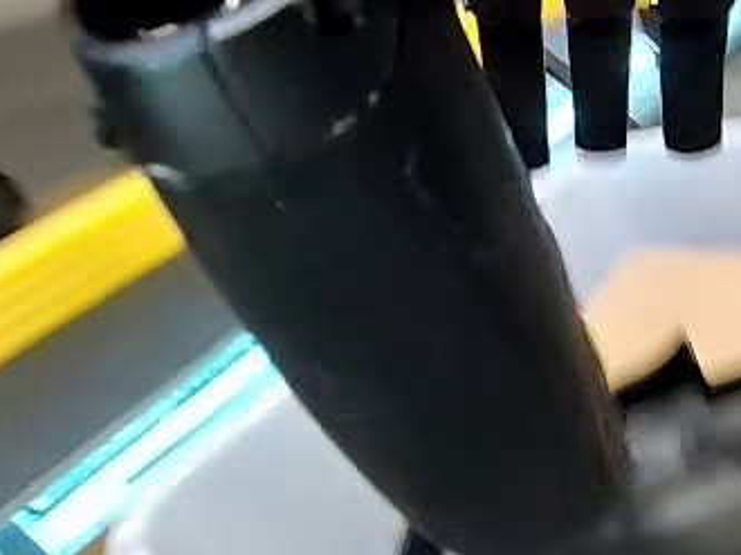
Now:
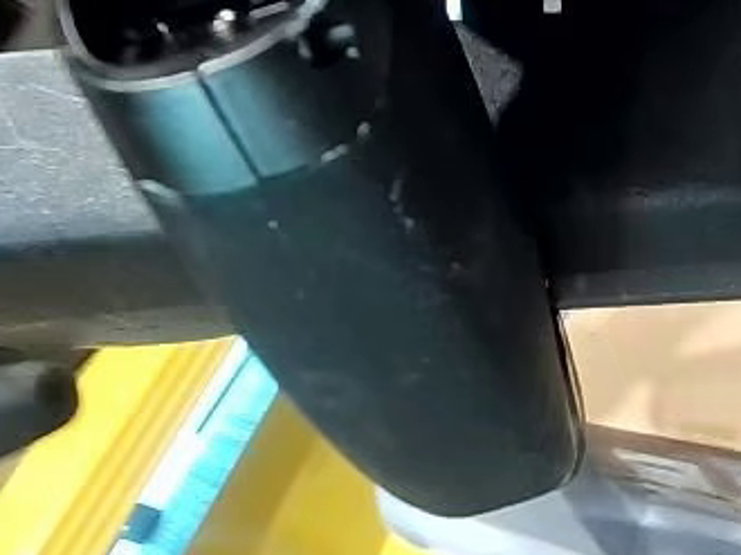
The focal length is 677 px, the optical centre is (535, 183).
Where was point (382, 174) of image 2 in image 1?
on the gripper
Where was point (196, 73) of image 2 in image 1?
moved
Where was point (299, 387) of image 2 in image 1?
on the gripper
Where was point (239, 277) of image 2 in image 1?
on the gripper
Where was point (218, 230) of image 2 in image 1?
on the gripper
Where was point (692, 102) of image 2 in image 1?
moved
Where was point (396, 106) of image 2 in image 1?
on the gripper
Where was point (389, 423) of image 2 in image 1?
on the gripper
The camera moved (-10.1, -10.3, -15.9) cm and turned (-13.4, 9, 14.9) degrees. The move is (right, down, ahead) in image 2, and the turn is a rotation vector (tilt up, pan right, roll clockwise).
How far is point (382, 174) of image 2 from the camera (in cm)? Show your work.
Same point in image 1: it moves with the camera, so can't triangulate
Estimated depth ≈ 6.6 cm
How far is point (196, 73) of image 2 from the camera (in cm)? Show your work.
Same point in image 1: it moved, so can't triangulate
Estimated depth ≈ 5.4 cm
